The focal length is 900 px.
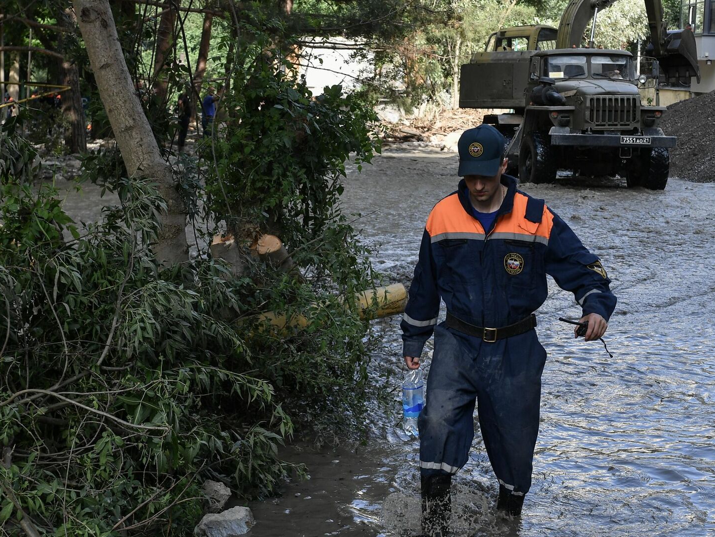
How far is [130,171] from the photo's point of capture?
16.6 feet

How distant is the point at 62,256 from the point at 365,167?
1686 centimetres

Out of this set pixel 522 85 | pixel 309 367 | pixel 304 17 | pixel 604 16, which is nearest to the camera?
pixel 309 367

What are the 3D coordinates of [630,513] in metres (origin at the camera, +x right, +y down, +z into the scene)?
(1.22, 1.10, 3.97)

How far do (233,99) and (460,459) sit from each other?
8.60 ft

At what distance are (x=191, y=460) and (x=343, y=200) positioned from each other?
11.1m

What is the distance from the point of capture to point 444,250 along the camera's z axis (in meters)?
3.67

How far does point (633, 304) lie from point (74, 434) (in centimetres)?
569

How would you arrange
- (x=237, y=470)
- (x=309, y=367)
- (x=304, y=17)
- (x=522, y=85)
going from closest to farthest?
(x=237, y=470)
(x=309, y=367)
(x=304, y=17)
(x=522, y=85)

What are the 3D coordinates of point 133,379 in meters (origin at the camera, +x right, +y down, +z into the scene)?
(-0.87, 0.43, 3.54)

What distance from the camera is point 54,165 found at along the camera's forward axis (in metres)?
5.03

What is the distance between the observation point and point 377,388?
5.25 metres

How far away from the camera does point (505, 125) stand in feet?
60.0

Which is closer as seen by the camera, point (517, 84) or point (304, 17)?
point (304, 17)

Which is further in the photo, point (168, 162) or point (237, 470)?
point (168, 162)

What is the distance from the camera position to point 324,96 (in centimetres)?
542

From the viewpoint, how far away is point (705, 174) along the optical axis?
58.9ft

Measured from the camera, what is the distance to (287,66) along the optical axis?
5397mm

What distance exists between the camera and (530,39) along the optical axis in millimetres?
21379

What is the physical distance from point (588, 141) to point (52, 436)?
477 inches

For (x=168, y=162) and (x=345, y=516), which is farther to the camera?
(x=168, y=162)

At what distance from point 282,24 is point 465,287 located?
2.75 m

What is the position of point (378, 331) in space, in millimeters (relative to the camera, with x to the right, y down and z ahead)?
(167, 495, 7066)
